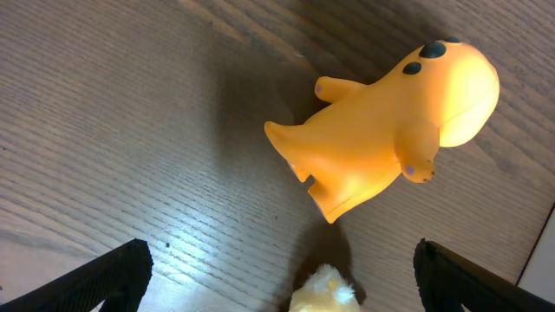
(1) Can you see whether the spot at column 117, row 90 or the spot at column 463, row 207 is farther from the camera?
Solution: spot at column 463, row 207
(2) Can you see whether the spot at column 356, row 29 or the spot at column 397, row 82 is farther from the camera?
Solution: spot at column 356, row 29
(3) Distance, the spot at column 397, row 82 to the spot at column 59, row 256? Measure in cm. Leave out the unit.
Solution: 25.3
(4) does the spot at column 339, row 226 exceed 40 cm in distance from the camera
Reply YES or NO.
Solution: NO
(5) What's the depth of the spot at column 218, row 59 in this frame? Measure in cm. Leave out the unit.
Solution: 19.8
